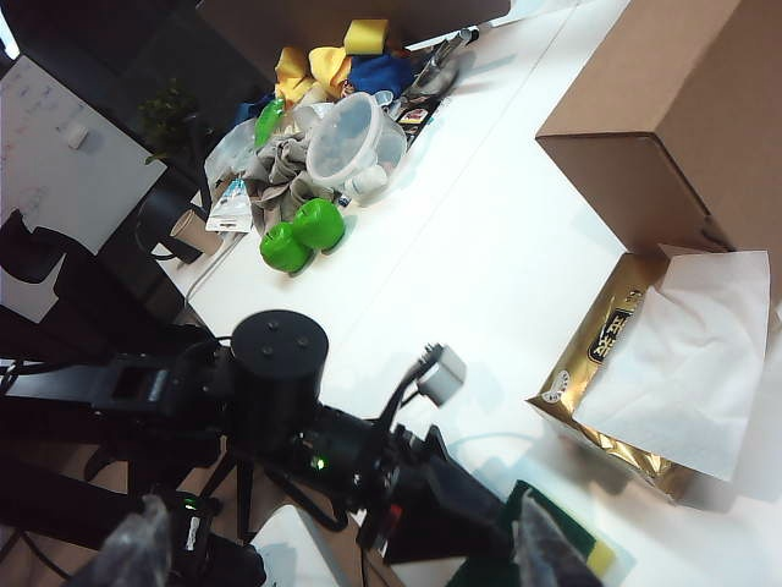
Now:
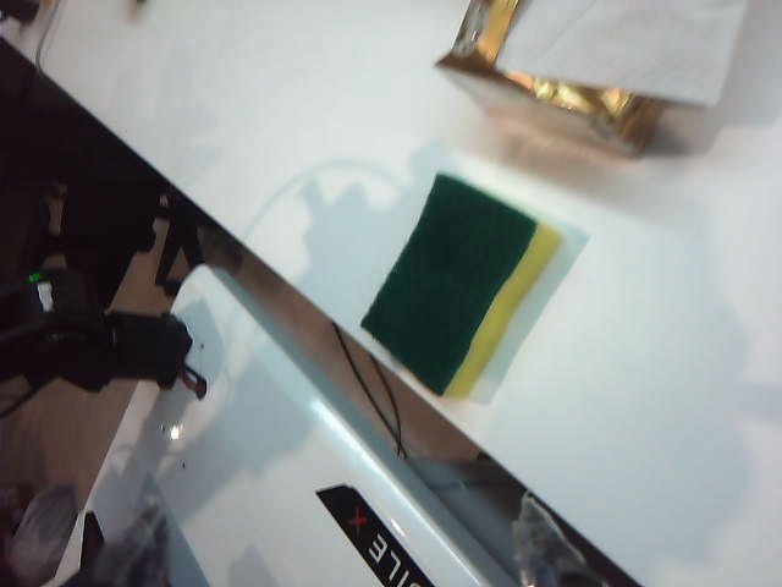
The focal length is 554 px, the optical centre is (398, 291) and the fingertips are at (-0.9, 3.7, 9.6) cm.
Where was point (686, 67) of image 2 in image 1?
[707, 451]
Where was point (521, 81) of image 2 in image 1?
[590, 433]
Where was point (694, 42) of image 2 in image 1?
[713, 435]
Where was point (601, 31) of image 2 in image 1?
[648, 413]
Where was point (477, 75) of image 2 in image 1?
[558, 419]
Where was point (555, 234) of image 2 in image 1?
[610, 553]
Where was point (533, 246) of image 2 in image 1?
[592, 559]
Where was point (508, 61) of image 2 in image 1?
[582, 417]
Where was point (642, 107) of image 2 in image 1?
[677, 469]
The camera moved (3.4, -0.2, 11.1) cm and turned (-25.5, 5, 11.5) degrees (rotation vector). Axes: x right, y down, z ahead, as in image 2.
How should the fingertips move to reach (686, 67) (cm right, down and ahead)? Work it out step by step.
Match in image 1: (707, 451)
Lens distortion: small
With the camera's turn undone = (707, 451) rotated by (25.5, -5, -11.5) degrees = (645, 142)
Parallax in y = 142 − 67 = 75 px
Pixels from centre = 142 − 291 = -149 px
Depth = (focal length × move down − pixels from centre × move ahead) ÷ parallax = (554 × (-0.2) − (-149) × 11.1) ÷ 75 = (-110.8 − (-1653.9)) ÷ 75 = 1543.1 ÷ 75 = 20.6 cm
Right of the camera = (x − centre x) × depth ÷ focal length = (686 − 398) × 20.6 ÷ 554 = 10.7 cm
Down from the camera = (y − centre y) × depth ÷ focal length = (67 − 291) × 20.6 ÷ 554 = -8.3 cm
Offset = (right, down, depth) − fingertips = (10.7, -8.3, 20.6) − (-0.9, 3.7, 9.6) = (11.6, -12.0, 11.0) cm
Would closing now pinch that exact spot? no
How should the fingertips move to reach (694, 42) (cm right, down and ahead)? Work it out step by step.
Match in image 1: (713, 435)
Lens distortion: small
With the camera's turn undone = (713, 435) rotated by (25.5, -5, -11.5) degrees = (651, 126)
Parallax in y = 126 − 42 = 84 px
Pixels from centre = 126 − 291 = -165 px
Depth = (focal length × move down − pixels from centre × move ahead) ÷ parallax = (554 × (-0.2) − (-165) × 11.1) ÷ 84 = (-110.8 − (-1831.5)) ÷ 84 = 1720.7 ÷ 84 = 20.5 cm
Right of the camera = (x − centre x) × depth ÷ focal length = (694 − 398) × 20.5 ÷ 554 = 11.0 cm
Down from the camera = (y − centre y) × depth ÷ focal length = (42 − 291) × 20.5 ÷ 554 = -9.2 cm
Offset = (right, down, depth) − fingertips = (11.0, -9.2, 20.5) − (-0.9, 3.7, 9.6) = (11.9, -12.9, 10.9) cm
Would closing now pinch that exact spot? no
